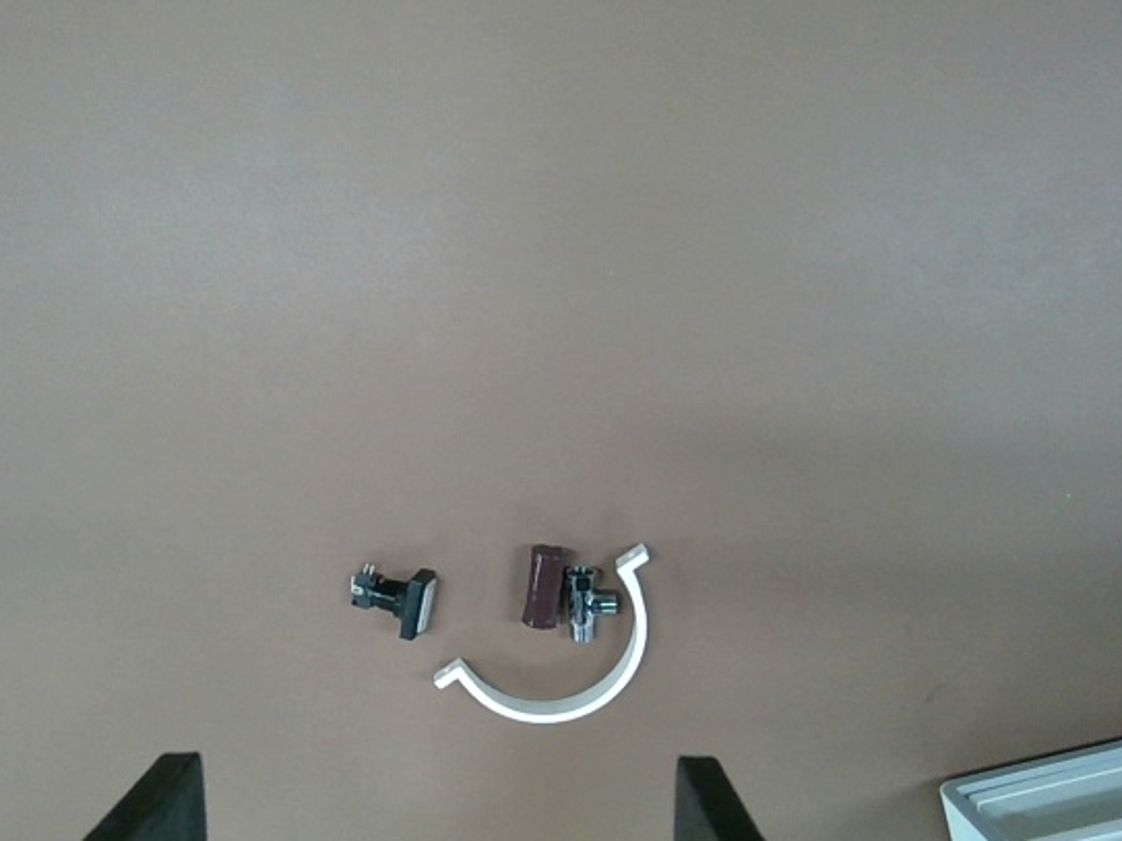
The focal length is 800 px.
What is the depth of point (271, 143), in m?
0.579
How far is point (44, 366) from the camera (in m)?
0.622
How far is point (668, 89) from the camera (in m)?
0.559
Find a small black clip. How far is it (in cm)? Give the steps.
Position in the image: (397, 594)
Endpoints: (353, 599), (431, 605)
Size in pixels = sqrt((431 - 353)^2 + (605 - 599)^2) = 78 px
Physical size: about 6.4 cm
Depth = focal length * physical size / size in pixels = 800 * 6.4 / 78 = 65.6 cm
